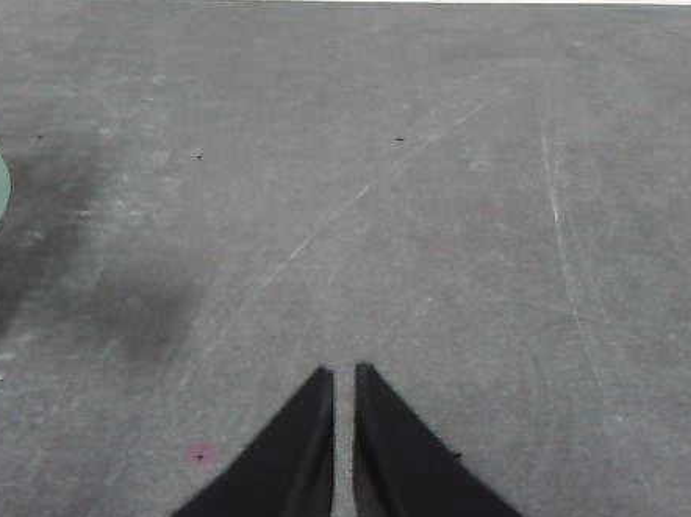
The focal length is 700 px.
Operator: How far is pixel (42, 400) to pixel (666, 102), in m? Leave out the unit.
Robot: 0.449
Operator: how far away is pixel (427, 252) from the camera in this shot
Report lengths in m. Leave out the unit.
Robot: 0.350
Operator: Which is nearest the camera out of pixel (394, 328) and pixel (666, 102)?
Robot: pixel (394, 328)
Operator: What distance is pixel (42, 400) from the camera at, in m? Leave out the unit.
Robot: 0.268
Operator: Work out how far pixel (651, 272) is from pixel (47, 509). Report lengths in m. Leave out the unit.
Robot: 0.277
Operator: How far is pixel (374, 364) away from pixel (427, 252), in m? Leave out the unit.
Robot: 0.082
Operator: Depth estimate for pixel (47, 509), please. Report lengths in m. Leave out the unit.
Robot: 0.233
